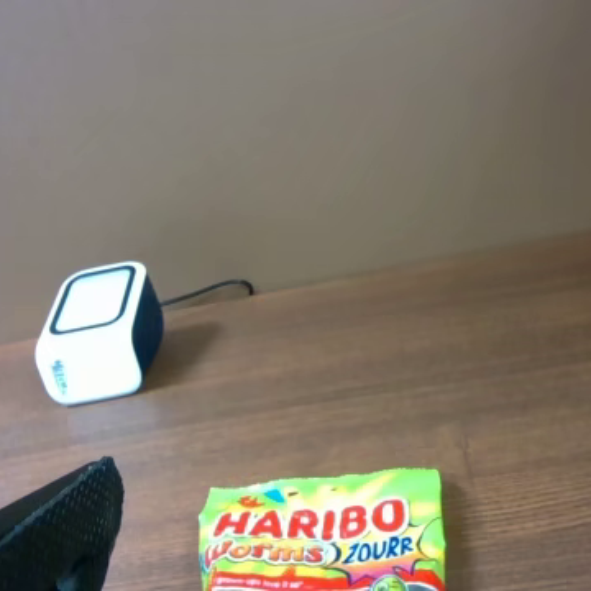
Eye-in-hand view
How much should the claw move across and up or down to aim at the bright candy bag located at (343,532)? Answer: Translate 0.7 in left and 6.3 in down.
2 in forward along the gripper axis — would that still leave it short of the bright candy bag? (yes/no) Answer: yes
